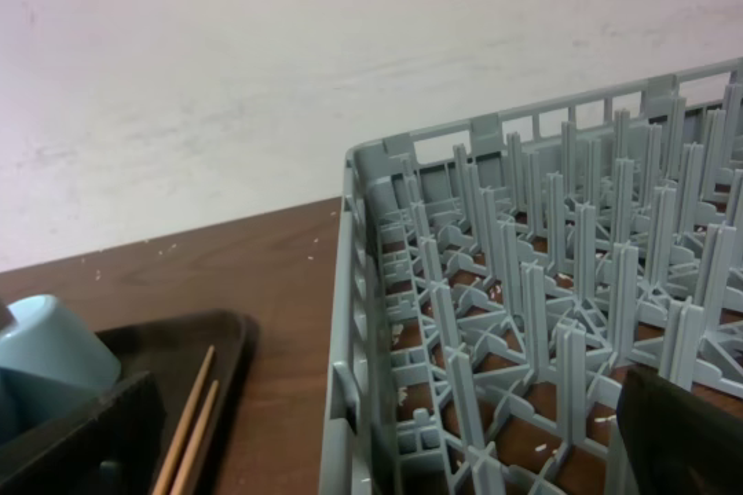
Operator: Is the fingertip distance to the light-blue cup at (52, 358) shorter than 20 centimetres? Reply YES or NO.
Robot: NO
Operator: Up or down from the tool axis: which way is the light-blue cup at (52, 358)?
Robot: down
